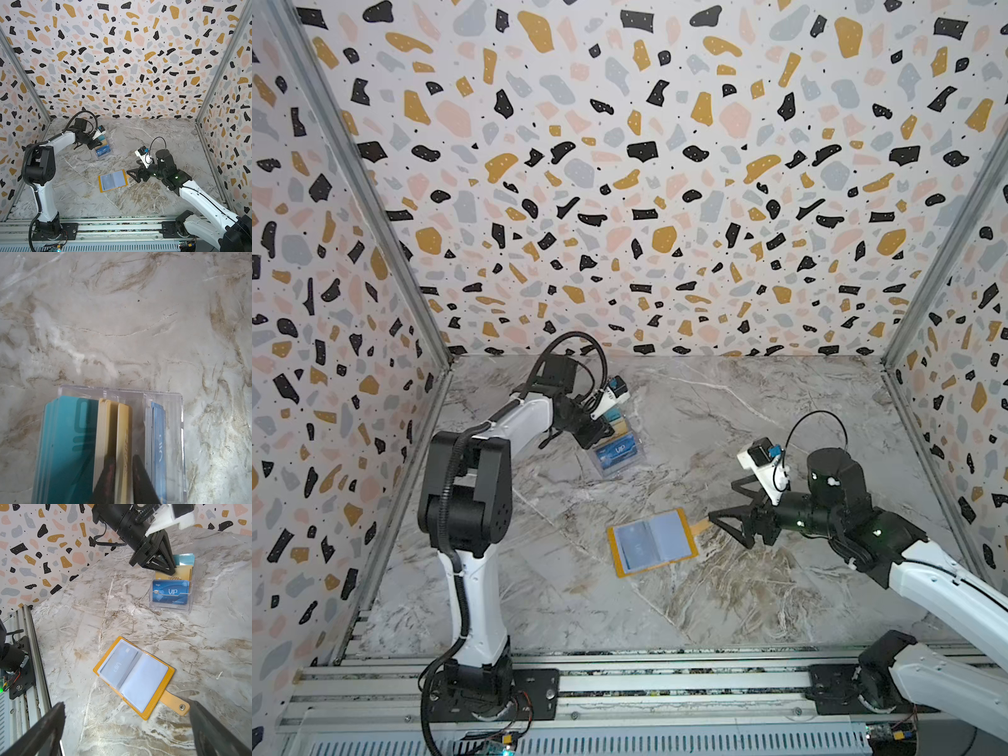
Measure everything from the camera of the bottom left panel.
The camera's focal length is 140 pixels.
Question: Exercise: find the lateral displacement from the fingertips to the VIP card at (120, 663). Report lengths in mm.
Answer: Left by 12 mm.

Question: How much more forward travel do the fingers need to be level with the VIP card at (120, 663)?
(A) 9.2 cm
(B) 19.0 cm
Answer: (B)

